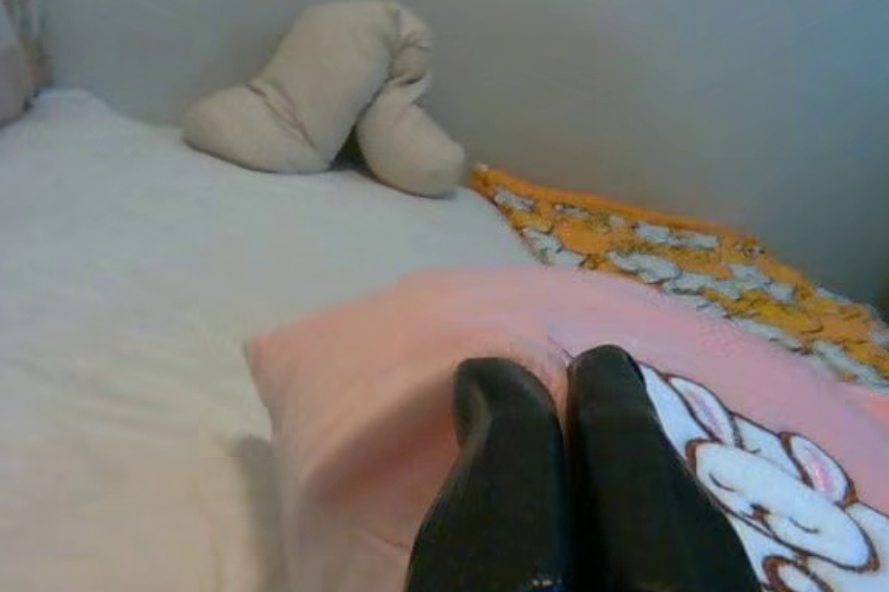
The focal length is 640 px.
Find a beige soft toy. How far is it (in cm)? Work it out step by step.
Location: (325, 90)
Edge pixels: (319, 172), (346, 1)
Apparent size = sqrt((346 - 319)^2 + (172 - 1)^2) = 173 px
Actual size: about 28.4 cm
Depth = focal length * actual size / apparent size = 640 * 28.4 / 173 = 105.1 cm
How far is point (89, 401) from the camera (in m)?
0.43
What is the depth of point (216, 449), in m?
0.43
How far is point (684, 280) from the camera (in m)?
1.12
